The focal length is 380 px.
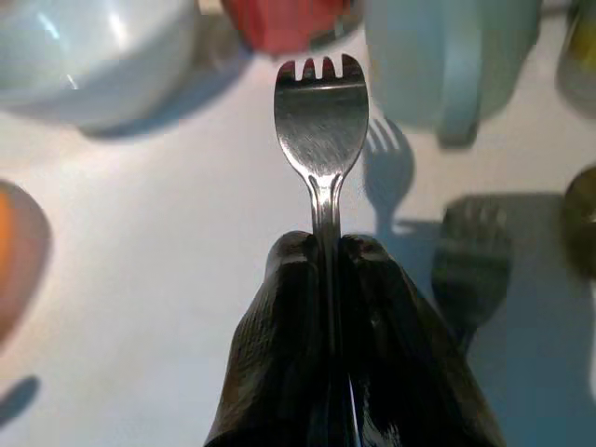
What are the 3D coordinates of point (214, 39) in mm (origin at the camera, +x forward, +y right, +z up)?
(300, -65, 142)

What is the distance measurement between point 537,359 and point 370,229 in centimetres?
7.8

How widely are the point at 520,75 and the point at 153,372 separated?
0.231m

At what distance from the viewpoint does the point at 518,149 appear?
17.7 centimetres

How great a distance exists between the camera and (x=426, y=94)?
17.3 centimetres

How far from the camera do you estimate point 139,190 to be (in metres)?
0.222

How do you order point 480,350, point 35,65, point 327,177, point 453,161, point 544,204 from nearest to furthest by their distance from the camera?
point 327,177, point 480,350, point 544,204, point 453,161, point 35,65

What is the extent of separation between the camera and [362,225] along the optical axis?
17.4 centimetres

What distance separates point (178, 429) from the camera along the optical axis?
0.141 metres

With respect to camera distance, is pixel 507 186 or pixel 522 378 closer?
pixel 522 378

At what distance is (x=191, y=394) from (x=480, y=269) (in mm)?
122

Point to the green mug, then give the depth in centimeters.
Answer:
(447,56), 13.3 centimeters

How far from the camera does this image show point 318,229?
105 millimetres

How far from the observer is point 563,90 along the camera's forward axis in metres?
0.182

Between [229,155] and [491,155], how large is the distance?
0.139 meters

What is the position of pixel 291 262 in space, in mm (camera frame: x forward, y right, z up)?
(81, -1, -9)

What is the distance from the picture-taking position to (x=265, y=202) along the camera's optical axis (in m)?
0.195
